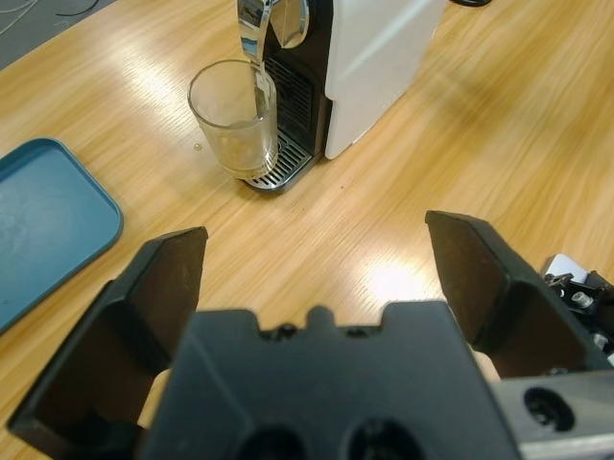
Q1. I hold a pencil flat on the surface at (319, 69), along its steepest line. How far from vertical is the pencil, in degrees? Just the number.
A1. 0

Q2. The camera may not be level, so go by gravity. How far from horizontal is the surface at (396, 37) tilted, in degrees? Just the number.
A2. 86

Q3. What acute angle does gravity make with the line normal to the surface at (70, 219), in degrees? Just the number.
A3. 0

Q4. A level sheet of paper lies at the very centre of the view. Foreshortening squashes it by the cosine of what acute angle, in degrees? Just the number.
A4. 22

